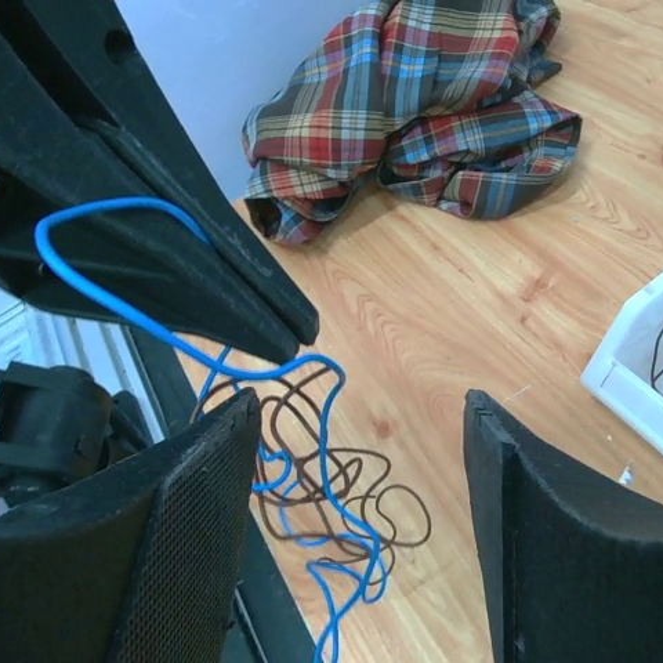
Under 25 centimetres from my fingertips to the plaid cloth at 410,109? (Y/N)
N
